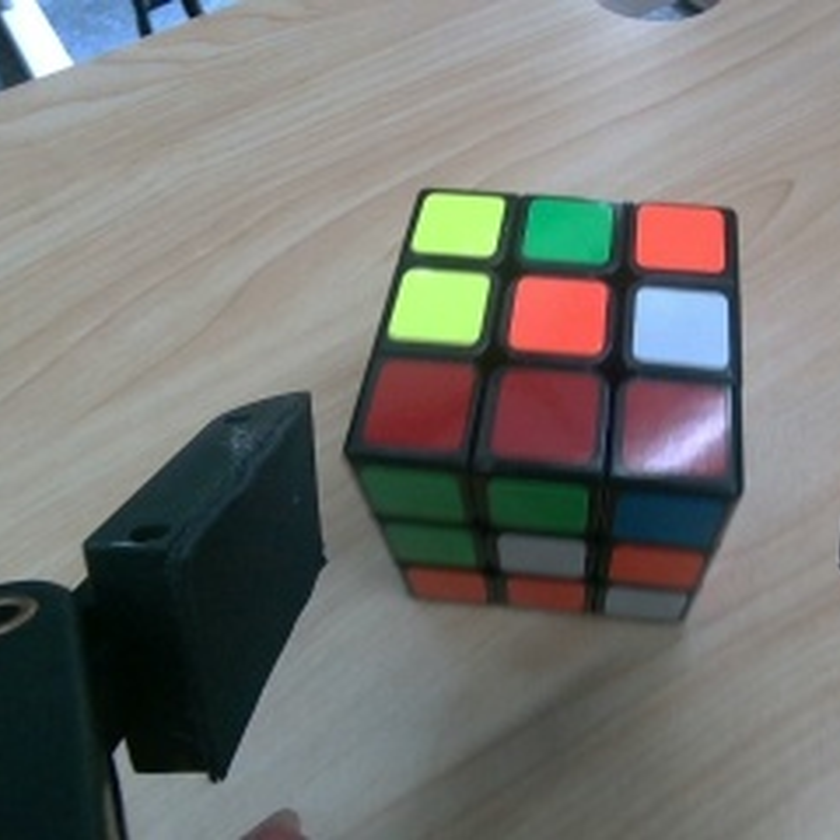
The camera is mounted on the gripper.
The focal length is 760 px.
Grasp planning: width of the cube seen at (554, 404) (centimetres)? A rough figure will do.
5 centimetres
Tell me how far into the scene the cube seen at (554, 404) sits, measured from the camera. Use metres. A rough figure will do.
0.11 metres
